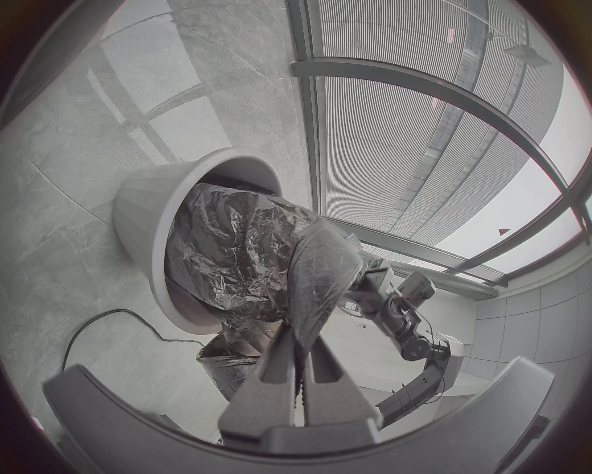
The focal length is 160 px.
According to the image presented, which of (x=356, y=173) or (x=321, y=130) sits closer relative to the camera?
(x=321, y=130)

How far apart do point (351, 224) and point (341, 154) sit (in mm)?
879

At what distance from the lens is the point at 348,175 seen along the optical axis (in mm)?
1093

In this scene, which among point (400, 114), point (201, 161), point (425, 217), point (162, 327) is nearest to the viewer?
point (201, 161)

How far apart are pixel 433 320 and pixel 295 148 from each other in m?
2.451

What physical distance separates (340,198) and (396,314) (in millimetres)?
1247

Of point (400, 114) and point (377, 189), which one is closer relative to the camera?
point (400, 114)

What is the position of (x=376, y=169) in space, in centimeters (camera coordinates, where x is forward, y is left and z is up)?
(94.4, -53.0, 45.5)

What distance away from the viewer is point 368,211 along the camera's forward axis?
137.9 cm

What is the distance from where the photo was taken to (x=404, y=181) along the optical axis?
3.040ft

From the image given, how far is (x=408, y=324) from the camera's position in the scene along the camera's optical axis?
229 millimetres

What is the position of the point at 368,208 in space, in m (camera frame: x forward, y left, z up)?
(1.336, -0.641, 0.263)

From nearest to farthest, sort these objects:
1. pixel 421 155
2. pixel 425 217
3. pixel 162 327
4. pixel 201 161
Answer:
pixel 201 161, pixel 162 327, pixel 421 155, pixel 425 217

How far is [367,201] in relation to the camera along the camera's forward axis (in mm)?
1261

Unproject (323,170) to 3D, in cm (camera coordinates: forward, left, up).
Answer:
(113.5, -20.5, 50.4)

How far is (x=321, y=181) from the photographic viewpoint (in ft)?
4.095

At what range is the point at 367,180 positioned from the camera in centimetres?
106.2

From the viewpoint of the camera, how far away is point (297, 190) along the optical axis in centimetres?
98.6

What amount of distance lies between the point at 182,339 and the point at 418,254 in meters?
2.016

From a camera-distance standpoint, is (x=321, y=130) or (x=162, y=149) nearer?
(x=162, y=149)

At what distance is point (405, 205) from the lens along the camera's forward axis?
1111 mm

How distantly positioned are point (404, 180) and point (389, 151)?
0.840 feet

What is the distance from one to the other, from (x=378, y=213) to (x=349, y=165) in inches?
22.77
